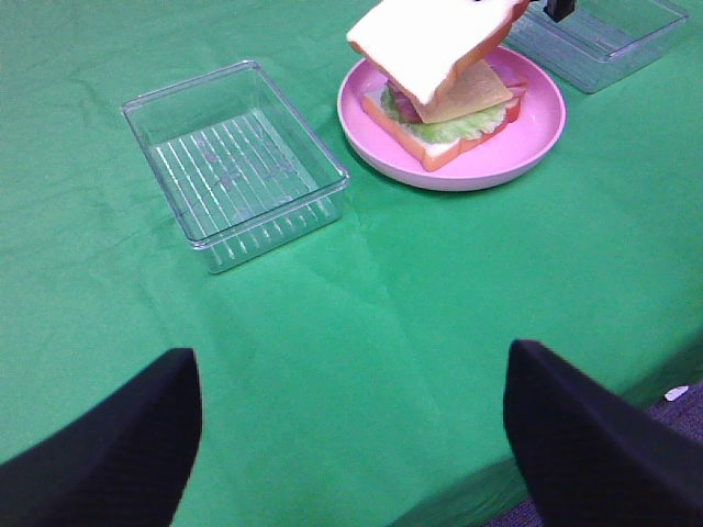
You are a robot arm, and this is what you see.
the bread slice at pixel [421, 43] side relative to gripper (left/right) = right
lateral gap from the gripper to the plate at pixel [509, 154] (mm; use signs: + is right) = 152
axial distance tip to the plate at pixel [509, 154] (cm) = 39.1
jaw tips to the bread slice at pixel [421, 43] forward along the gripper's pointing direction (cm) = 37.0
